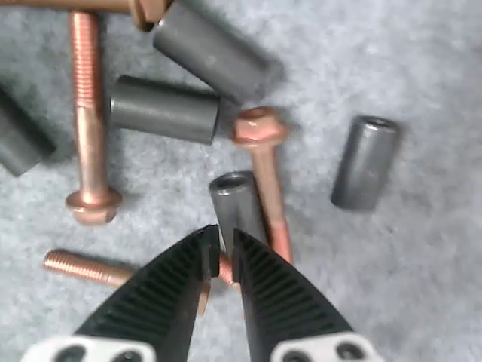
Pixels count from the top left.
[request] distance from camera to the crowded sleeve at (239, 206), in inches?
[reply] 5 inches
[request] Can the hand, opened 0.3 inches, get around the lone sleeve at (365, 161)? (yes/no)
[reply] No
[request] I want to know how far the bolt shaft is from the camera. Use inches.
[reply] 5 inches
